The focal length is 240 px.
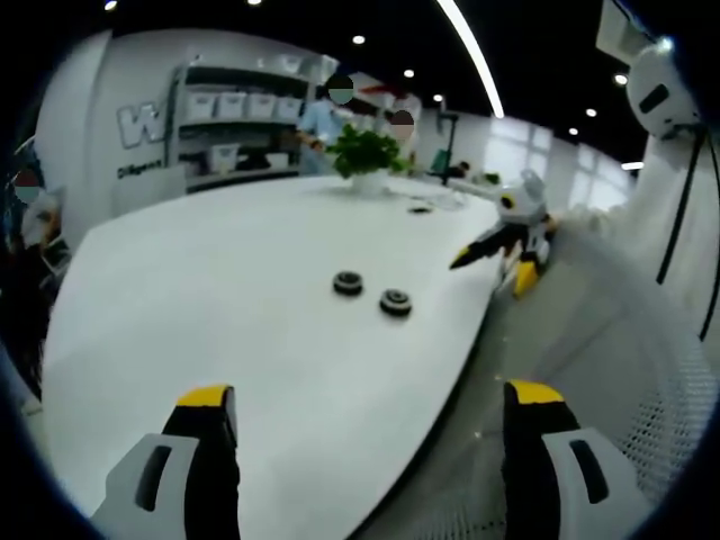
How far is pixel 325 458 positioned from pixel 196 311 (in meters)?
0.236

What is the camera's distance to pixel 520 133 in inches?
141.62

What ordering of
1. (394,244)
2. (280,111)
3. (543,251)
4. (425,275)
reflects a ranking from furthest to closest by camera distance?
1. (280,111)
2. (394,244)
3. (425,275)
4. (543,251)

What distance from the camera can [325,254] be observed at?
0.434 m

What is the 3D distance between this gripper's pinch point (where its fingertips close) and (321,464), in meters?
0.090

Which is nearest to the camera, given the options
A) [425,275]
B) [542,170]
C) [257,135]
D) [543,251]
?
[543,251]

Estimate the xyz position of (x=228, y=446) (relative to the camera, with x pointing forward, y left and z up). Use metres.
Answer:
(0.062, 0.051, -0.064)

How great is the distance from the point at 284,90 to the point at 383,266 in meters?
2.961

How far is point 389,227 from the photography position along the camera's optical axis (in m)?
0.622

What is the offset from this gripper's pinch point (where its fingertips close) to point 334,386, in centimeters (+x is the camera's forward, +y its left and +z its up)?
(8.6, 3.2, -4.2)

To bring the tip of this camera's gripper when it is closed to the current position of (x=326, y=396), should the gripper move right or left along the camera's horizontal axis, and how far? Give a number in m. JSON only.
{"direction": "left", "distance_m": 0.038}

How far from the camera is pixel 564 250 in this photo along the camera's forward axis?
0.822 ft

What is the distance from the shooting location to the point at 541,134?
3.322 m

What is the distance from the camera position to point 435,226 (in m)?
0.695

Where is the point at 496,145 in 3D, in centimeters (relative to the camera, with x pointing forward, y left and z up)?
(397.4, -276.1, 275.9)

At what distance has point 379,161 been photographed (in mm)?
879

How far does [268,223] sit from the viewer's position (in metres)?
0.550

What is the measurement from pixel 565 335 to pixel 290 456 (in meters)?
0.247

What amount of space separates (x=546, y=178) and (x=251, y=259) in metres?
5.391

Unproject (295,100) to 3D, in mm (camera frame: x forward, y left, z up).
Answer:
(1918, 732, 1817)

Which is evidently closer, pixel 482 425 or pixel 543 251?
pixel 482 425

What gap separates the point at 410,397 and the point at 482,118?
18.803ft

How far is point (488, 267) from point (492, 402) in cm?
36.4

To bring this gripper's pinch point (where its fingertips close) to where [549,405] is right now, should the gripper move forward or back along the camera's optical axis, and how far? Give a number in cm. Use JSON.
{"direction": "back", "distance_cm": 5.3}

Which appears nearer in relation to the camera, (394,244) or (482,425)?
(482,425)

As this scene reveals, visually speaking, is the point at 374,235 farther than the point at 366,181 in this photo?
No

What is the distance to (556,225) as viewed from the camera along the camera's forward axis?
0.295m
